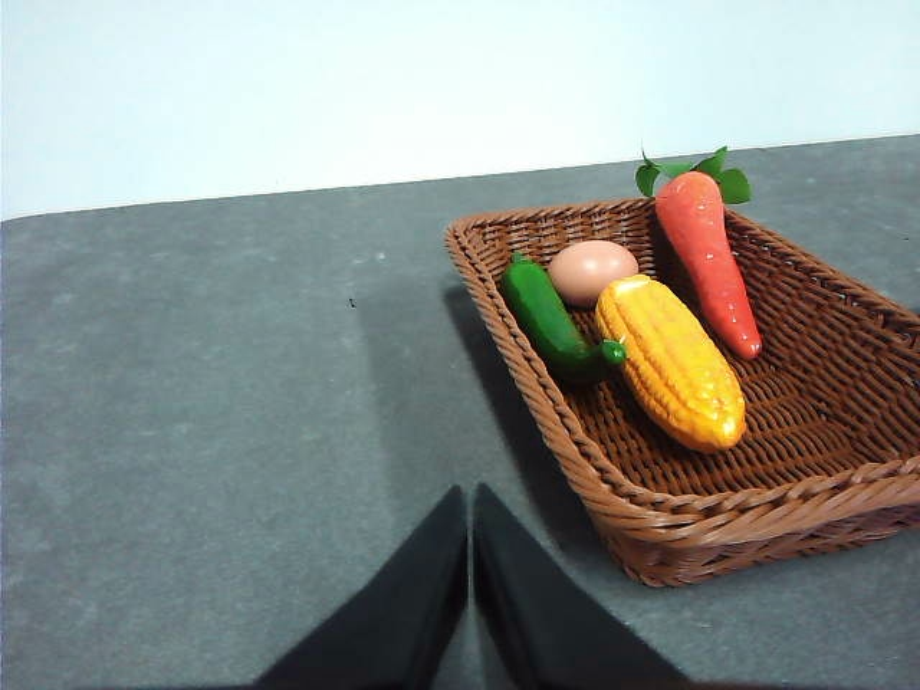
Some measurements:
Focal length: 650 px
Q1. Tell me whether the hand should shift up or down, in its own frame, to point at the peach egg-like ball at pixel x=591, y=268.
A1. down

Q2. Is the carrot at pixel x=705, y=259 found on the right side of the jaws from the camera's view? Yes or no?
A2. yes

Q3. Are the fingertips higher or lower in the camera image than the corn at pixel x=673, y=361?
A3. lower

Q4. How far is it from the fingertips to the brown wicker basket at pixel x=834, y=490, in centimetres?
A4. 14.9 centimetres

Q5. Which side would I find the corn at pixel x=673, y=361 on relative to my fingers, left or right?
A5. right

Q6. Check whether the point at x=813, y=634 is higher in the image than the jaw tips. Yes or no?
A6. no

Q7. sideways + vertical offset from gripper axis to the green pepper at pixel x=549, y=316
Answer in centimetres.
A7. right: 4.4 centimetres / down: 4.3 centimetres

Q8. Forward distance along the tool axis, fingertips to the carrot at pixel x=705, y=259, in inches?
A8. 11.4 inches

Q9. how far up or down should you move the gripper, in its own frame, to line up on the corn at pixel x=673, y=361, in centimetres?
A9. down: 4.0 centimetres

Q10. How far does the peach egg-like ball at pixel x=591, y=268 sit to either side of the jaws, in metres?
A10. right: 0.075 metres

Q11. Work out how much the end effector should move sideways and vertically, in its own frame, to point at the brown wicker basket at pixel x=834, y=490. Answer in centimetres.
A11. right: 11.7 centimetres / down: 4.8 centimetres

